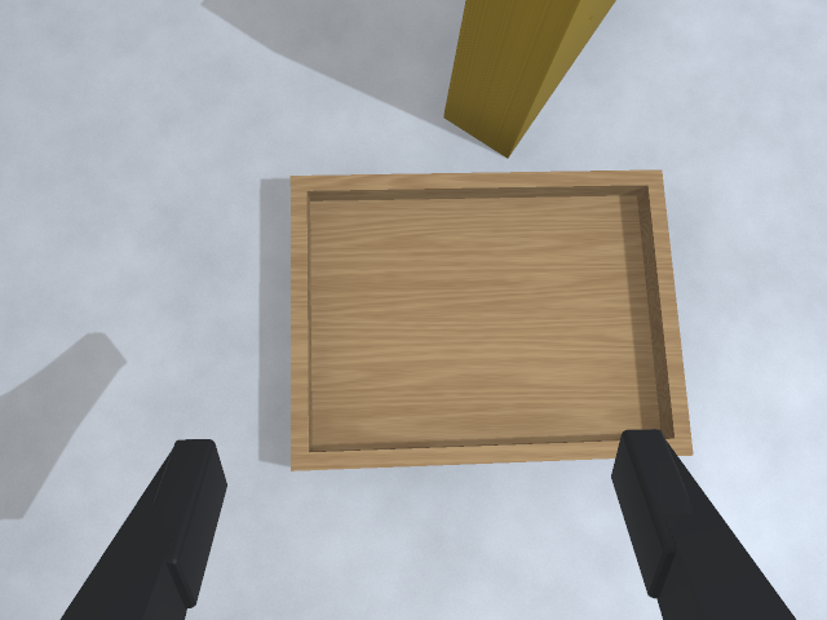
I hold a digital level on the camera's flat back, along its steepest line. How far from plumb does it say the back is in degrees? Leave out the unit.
79
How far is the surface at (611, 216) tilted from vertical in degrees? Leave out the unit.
90
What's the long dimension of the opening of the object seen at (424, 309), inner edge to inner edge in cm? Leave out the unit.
18.3
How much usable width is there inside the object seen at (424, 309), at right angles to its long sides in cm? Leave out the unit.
13.4
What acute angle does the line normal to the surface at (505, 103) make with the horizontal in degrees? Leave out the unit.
0
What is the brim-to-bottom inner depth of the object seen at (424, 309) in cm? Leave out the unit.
1.6
